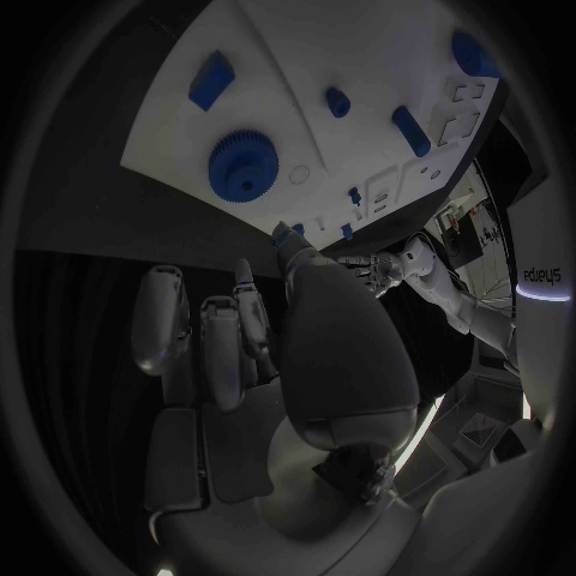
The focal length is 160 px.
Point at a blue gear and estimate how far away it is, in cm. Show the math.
Pixel: (243, 167)
Edges: (243, 131), (243, 202)
Size in the image = 202 − 131 = 71 px
Physical size ≈ 5.1 cm
Depth = focal length × physical size ÷ size in the image = 160 × 5.1 ÷ 71 = 11.5 cm
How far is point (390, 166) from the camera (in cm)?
17.1
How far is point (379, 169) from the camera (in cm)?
17.6
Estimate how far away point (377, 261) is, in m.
0.402
